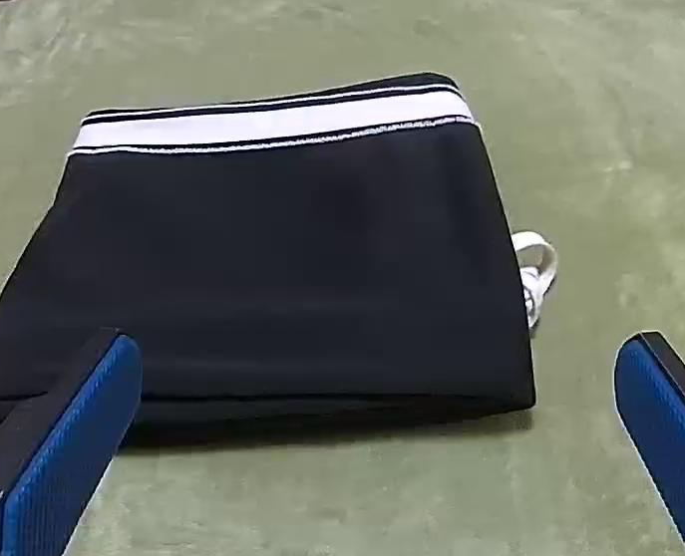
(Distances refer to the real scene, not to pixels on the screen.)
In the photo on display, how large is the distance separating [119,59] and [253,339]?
1.649 ft

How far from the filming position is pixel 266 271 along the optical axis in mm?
361

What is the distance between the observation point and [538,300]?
36.6cm

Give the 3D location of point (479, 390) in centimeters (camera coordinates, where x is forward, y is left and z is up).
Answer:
(29.9, -6.7, -5.7)

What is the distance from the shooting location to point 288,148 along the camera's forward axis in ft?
1.387

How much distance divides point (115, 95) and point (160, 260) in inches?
12.67

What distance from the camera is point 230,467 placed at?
324 mm

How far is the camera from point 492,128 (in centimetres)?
50.0

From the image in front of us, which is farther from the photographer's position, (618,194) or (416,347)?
(618,194)

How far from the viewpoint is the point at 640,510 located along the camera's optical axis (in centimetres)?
27.6

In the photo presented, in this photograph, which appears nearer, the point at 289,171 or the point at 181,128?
the point at 289,171

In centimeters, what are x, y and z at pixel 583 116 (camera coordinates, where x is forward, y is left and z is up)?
(49.7, -21.3, 13.8)

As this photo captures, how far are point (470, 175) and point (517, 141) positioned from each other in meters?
0.139

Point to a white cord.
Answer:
(534, 276)

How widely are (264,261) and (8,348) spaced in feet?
0.570

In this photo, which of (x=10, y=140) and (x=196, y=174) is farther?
(x=10, y=140)

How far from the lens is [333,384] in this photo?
305 mm

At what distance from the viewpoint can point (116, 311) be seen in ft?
1.165

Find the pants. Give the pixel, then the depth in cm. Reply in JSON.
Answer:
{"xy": [267, 276], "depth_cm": 35.8}
